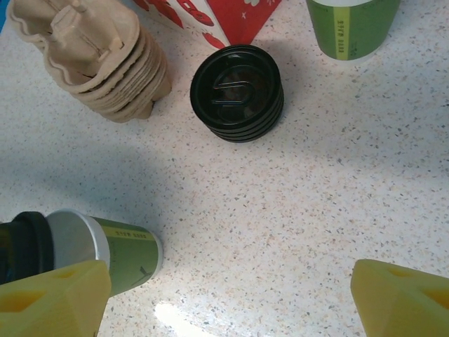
Q1. Looking at the black lid seen at column 236, row 89, how wide is it? No need to be exact.
A1. Roughly 9 cm

Q2. Need depth of the black lid seen at column 236, row 89 from the camera. No need to be exact.
A2. Roughly 28 cm

Q3. The cup seen at column 130, row 249 is how far from the black lid seen at column 236, row 89? No need to be exact.
A3. Roughly 19 cm

